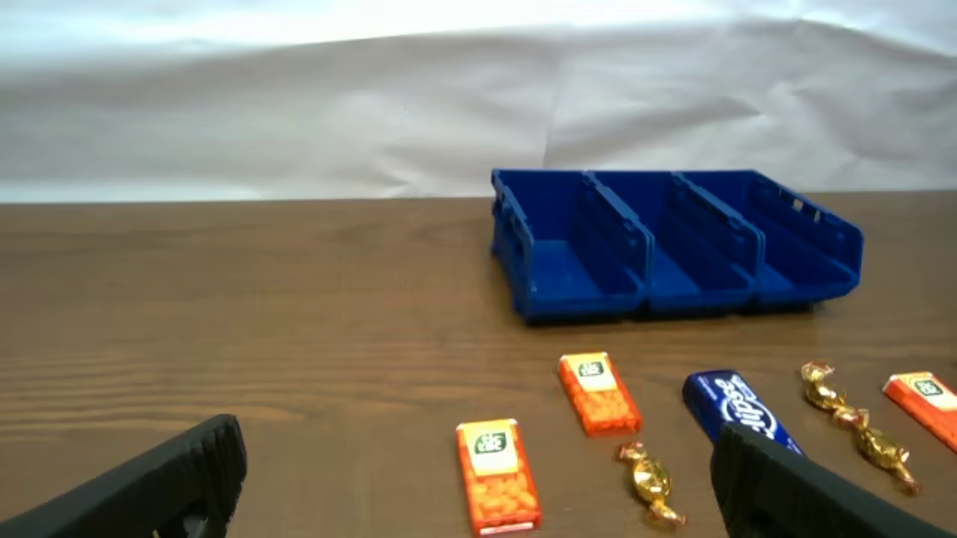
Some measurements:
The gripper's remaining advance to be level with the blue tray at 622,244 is 12.5 in.
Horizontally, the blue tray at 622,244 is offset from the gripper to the right.
